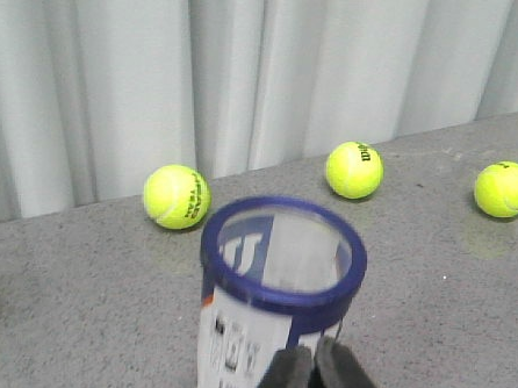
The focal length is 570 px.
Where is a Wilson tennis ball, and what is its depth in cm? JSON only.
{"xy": [175, 192], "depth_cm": 55.8}
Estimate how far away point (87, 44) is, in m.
0.536
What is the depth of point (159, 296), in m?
0.523
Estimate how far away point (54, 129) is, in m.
0.553
